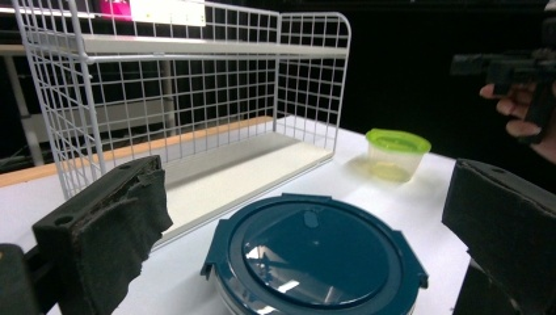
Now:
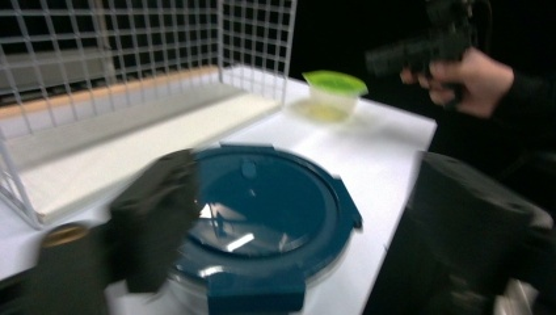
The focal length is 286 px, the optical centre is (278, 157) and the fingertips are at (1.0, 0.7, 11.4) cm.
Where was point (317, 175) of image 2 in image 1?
[380, 229]
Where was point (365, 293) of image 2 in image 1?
out of view
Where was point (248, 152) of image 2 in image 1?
[310, 202]
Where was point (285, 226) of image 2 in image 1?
[349, 278]
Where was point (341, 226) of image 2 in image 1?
[406, 283]
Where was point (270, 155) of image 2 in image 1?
[332, 206]
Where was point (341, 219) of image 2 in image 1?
[406, 276]
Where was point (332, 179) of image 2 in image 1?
[393, 233]
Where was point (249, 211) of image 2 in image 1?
[313, 260]
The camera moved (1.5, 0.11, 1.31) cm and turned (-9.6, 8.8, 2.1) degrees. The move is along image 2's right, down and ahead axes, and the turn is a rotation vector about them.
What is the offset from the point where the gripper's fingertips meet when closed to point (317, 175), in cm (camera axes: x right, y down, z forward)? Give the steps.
Same point in image 1: (380, 229)
Lens distortion: small
Corrected for the turn = (380, 229) rotated by (9.6, -8.8, -2.1) degrees = (332, 175)
Disparity in x = 332 - 317 = 15 px
Pixels from centre = 332 - 278 = 54 px
Depth = (focal length * move right - pixels from centre * move ahead) / disparity = (286 * 1.5 - 54 * 1.31) / 15 = (429 - 70.74) / 15 = 358.26 / 15 = 23.9 cm
Right of the camera = (x - centre x) * depth / focal length = (317 - 278) * 23.9 / 286 = 3.3 cm
Down from the camera = (y - centre y) * depth / focal length = (175 - 157) * 23.9 / 286 = 1.5 cm
From the fingertips = (right, down, depth) - fingertips = (3.3, 1.5, 23.9) - (1.0, 0.7, 11.4) = (2.3, 0.8, 12.5) cm
Would closing now pinch that exact spot? no
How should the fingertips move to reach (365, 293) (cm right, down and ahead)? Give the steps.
Same point in image 1: out of view, so can't triangulate
Depth ≈ 22.5 cm
Right of the camera = (x - centre x) * depth / focal length = (365 - 278) * 22.5 / 286 = 6.8 cm
Down from the camera = (y - centre y) * depth / focal length = (293 - 157) * 22.5 / 286 = 10.7 cm
From the fingertips = (right, down, depth) - fingertips = (6.8, 10.7, 22.5) - (1.0, 0.7, 11.4) = (5.8, 10.0, 11.1) cm
Would closing now pinch that exact spot? no
